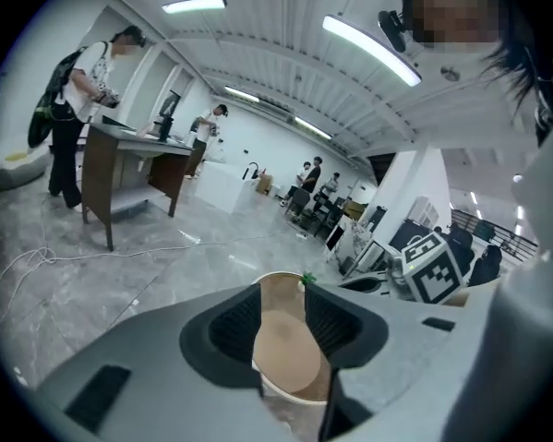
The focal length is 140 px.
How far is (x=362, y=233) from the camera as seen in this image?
194.7 cm

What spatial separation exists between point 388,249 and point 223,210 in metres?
2.28

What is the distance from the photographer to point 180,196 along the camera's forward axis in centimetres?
174.3

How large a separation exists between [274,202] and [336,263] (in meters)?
2.63

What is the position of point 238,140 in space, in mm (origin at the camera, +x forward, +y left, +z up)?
(4344, 1323, 2780)

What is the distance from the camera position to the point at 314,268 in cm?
177.2

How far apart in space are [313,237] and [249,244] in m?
1.76

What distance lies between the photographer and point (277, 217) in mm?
3033

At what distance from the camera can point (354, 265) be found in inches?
69.87

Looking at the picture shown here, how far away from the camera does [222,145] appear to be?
4397 millimetres

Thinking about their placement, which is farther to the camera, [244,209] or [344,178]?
[344,178]

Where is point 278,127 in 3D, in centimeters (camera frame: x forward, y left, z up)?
(414.7, -4.9, 313.4)

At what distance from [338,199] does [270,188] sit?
224.4 centimetres

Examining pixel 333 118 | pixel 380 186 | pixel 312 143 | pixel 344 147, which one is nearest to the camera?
pixel 380 186

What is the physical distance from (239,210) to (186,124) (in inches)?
148.90

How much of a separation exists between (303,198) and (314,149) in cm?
232.2

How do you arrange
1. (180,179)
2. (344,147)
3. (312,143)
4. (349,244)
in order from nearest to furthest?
(180,179), (349,244), (344,147), (312,143)

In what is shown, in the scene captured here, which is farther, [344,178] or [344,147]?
[344,178]

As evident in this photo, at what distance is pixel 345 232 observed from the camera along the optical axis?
6.547ft

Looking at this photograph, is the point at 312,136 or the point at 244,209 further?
the point at 312,136

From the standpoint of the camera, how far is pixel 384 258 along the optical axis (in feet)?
4.65

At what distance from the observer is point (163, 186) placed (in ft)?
3.83

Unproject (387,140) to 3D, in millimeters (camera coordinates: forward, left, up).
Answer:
(2341, -2473, 1797)
